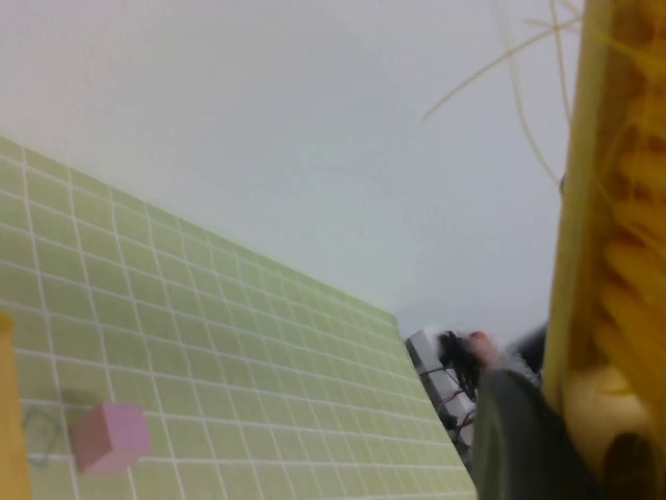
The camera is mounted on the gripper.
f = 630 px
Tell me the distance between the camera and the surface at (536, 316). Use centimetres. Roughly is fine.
Around 127 cm

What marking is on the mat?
A grid of pale lines

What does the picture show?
A small pink cube sits on a green mat with white grid lines, seen at a tilt past yellow-orange parts at the edges, with a pale wall behind.

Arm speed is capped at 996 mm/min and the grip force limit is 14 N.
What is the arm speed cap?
996 mm/min

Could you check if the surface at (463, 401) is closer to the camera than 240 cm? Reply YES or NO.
YES

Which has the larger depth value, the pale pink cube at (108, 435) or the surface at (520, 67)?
The surface at (520, 67)

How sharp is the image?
Rather soft and slightly blurry

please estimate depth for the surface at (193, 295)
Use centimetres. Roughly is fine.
Around 67 cm

